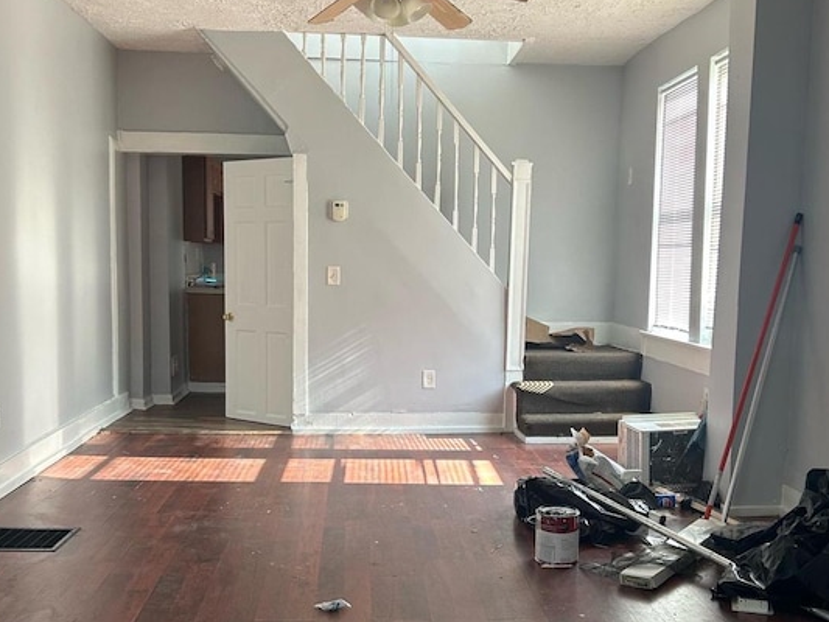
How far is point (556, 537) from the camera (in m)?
4.06
